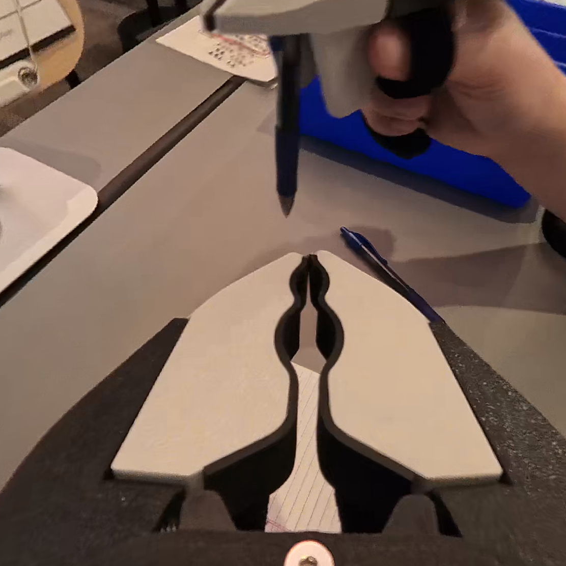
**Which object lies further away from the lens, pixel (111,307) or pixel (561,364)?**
It's pixel (111,307).

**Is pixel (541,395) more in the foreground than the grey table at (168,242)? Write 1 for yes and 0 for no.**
1

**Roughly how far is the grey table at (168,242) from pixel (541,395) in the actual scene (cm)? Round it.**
approx 33 cm

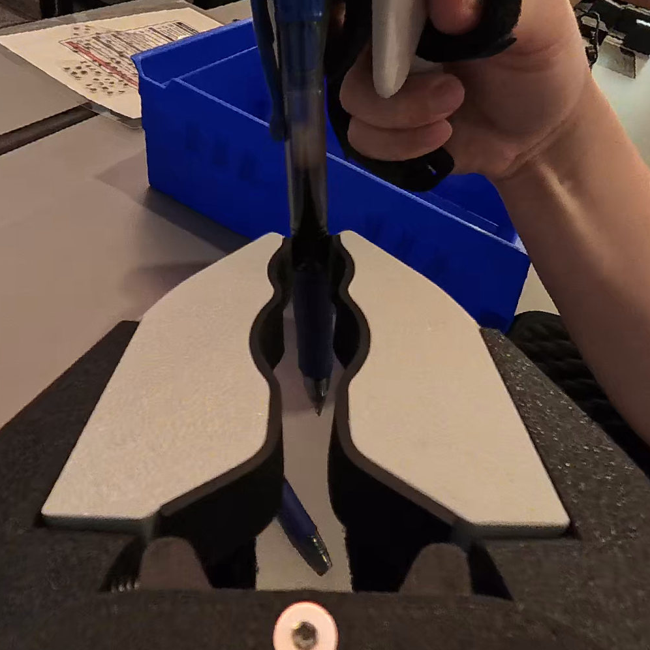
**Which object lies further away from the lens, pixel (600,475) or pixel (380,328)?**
It's pixel (380,328).

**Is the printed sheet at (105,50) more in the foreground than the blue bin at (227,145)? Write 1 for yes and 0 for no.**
0

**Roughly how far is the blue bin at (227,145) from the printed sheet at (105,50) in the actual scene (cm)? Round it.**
approx 32 cm

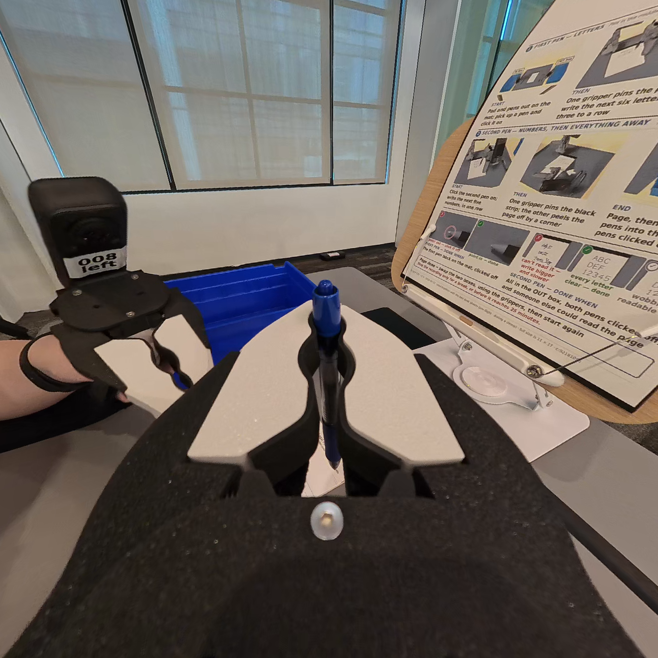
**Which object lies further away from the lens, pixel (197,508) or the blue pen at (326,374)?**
It's the blue pen at (326,374).

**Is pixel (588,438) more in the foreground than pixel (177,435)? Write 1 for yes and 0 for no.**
0

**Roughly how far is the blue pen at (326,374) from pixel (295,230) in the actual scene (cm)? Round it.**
approx 308 cm

